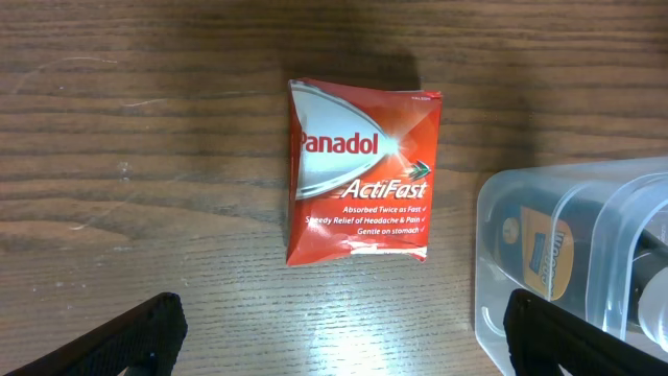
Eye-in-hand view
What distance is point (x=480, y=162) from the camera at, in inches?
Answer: 7.7
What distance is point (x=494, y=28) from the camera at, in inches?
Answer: 7.2
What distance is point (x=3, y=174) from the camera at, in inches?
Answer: 6.5
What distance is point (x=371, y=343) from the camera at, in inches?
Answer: 8.1
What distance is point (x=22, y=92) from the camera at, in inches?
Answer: 6.3
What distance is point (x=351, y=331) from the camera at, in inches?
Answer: 8.0
